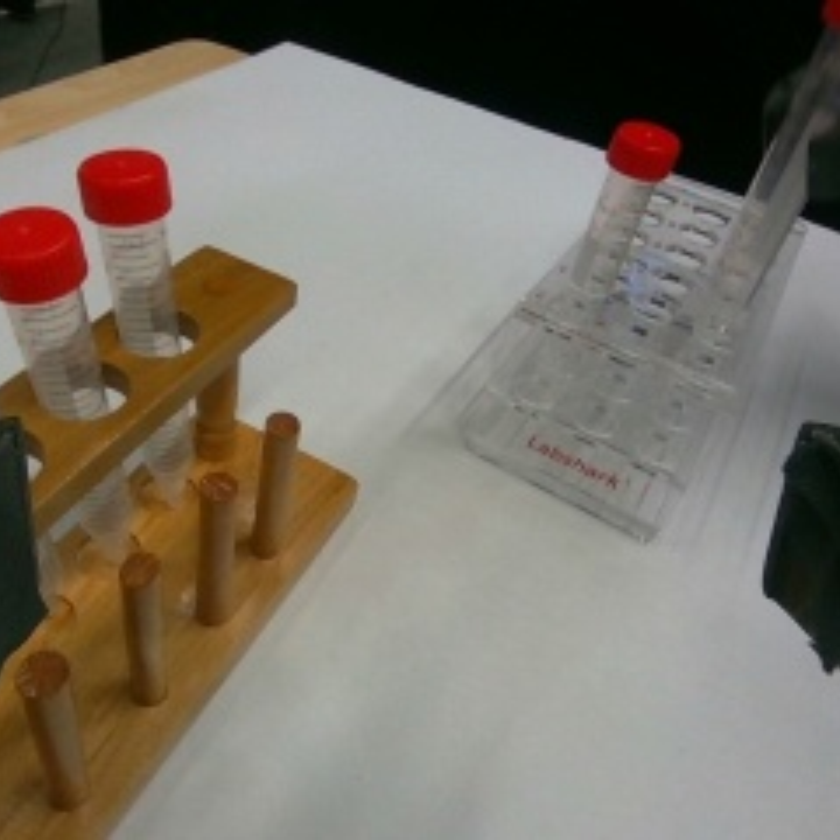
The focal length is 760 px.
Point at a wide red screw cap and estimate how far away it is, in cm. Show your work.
Location: (124, 173)
Edge pixels: (80, 196), (166, 179)
Span in pixels = √((166 - 80)² + (196 - 179)²) = 88 px
Actual span ≈ 2.0 cm
Depth = focal length × actual span / span in pixels = 760 × 2.0 / 88 = 17.3 cm
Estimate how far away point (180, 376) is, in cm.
19.7
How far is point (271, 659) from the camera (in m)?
0.235
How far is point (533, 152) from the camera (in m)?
0.537
